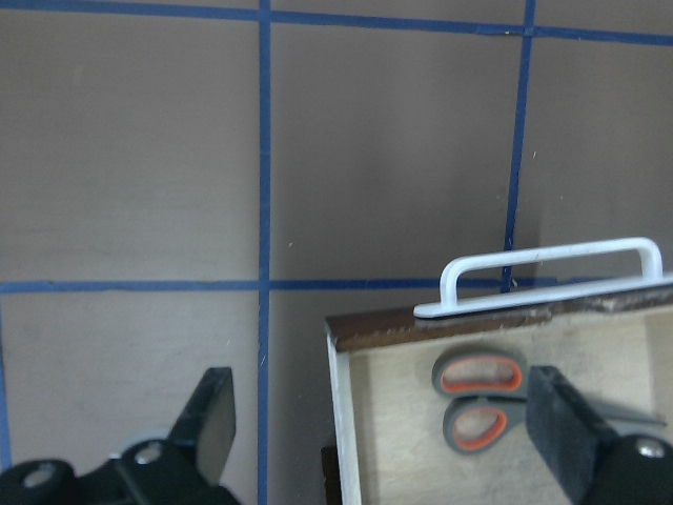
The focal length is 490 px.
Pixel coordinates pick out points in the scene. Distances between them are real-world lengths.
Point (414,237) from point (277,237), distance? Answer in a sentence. Taking depth into account, point (414,237) and point (277,237) are 13.2 centimeters apart.
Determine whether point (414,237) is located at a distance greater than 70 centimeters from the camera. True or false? False.
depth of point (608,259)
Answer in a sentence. The camera sees point (608,259) at a depth of 50.7 centimeters.
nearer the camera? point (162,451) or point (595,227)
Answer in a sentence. Between point (162,451) and point (595,227), the one that comes first in depth is point (162,451).
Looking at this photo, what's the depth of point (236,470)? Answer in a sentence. Point (236,470) is at a depth of 49.0 centimeters.
